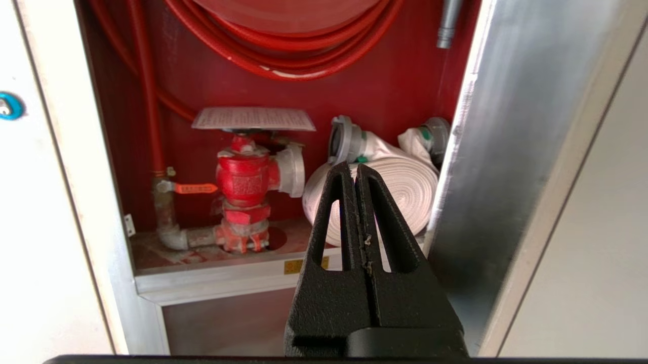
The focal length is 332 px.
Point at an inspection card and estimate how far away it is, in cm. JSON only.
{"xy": [253, 119], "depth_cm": 58.3}
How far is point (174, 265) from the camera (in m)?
0.62
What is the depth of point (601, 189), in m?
0.50
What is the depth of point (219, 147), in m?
0.70
